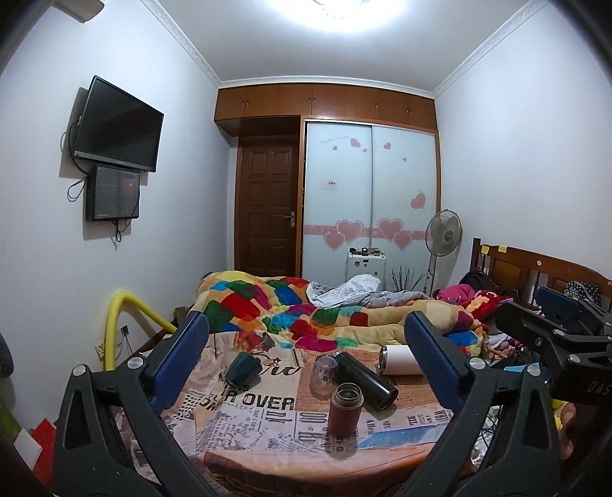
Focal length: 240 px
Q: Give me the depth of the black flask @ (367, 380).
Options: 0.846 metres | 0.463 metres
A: 0.463 metres
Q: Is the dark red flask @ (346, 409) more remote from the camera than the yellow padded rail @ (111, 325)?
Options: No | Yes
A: No
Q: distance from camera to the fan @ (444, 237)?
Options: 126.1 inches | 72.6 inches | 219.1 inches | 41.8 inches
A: 72.6 inches
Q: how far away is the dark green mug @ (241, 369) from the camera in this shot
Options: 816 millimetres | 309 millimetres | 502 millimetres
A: 502 millimetres
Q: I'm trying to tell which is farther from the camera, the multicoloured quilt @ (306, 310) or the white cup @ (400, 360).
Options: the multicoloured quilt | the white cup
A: the multicoloured quilt
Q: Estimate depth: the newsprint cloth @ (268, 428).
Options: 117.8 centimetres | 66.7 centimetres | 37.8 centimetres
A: 37.8 centimetres
